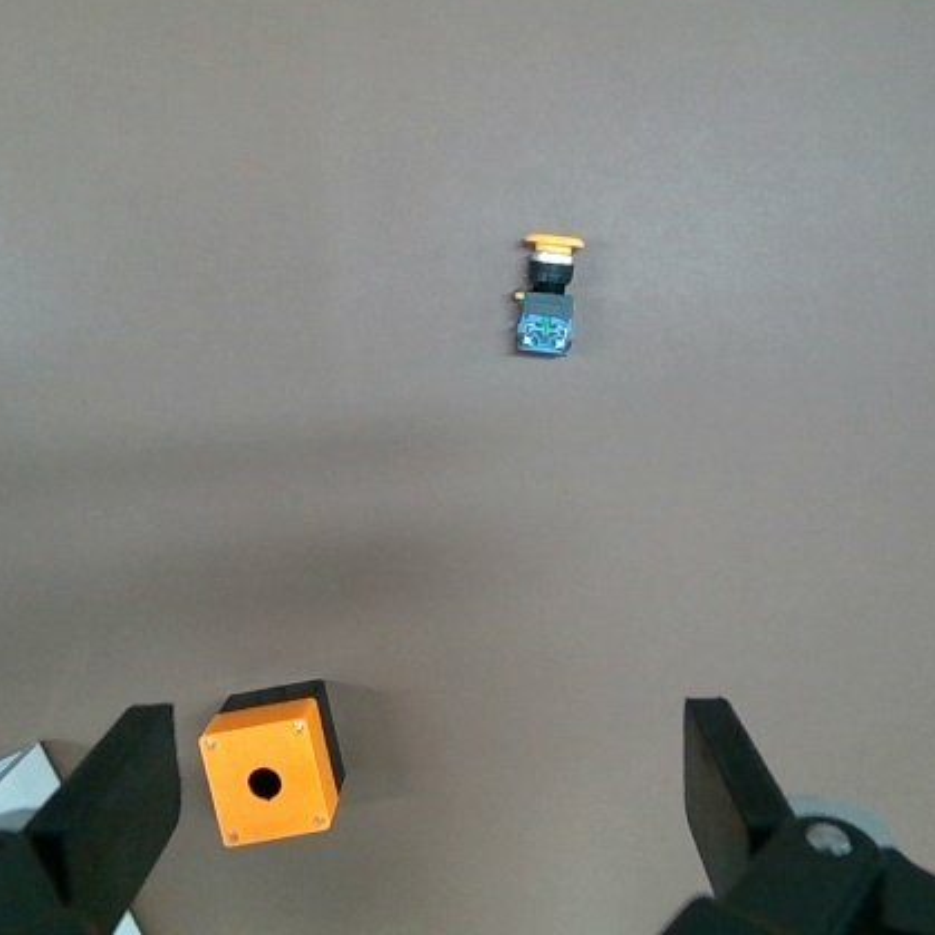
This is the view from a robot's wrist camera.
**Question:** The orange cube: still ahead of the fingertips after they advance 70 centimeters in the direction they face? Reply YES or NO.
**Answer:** NO.

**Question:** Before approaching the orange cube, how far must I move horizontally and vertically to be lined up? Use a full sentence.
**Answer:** Lining the jaws up with the orange cube requires a translation of 13 centimeters left and 22 centimeters down.

